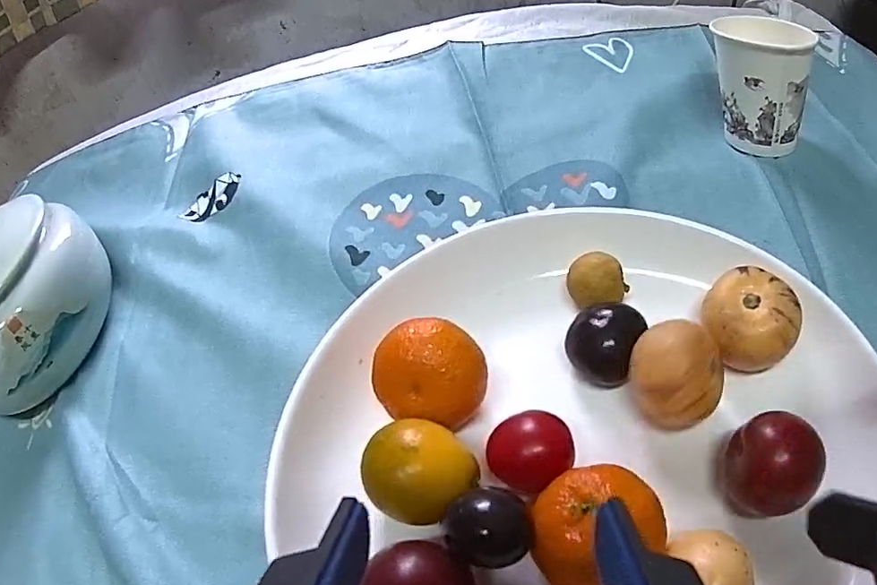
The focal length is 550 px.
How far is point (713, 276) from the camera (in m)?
0.242
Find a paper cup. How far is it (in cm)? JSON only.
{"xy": [765, 55], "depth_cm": 25.0}
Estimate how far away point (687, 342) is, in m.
0.194
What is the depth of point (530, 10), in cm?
42.1
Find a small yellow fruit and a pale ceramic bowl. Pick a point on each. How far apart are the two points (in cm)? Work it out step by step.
Small yellow fruit: pixel (596, 278), depth ≈ 23.5 cm
Pale ceramic bowl: pixel (23, 286), depth ≈ 21.5 cm
Offset in the image plane ≈ 29.2 cm
Depth offset = 23.5 − 21.5 = 2.0 cm
Straight-line distance = √(offset in the image plane² + depth offset²) = √(29.2² + 2.0²) = 29.3 cm
